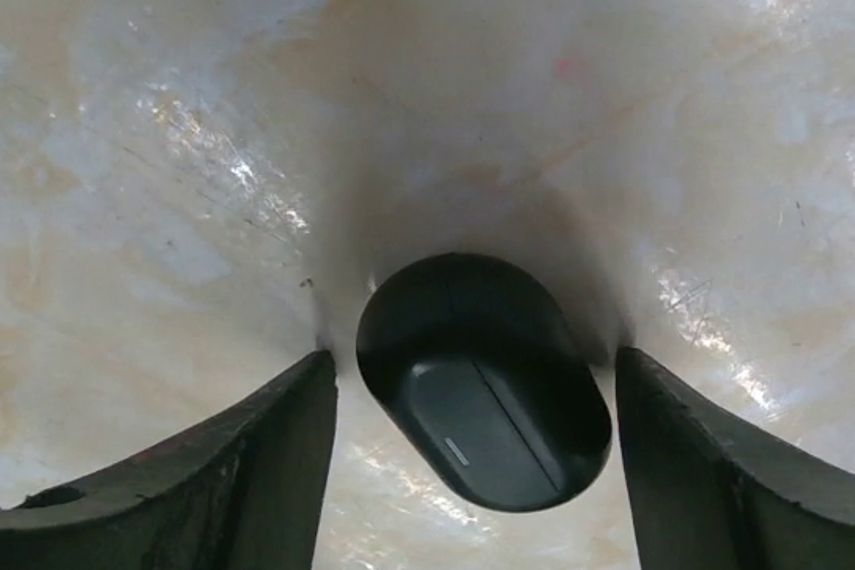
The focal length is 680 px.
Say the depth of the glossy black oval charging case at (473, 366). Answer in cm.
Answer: 12.1 cm
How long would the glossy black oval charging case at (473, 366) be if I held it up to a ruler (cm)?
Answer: 5.9 cm
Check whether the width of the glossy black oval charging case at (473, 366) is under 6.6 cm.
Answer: Yes
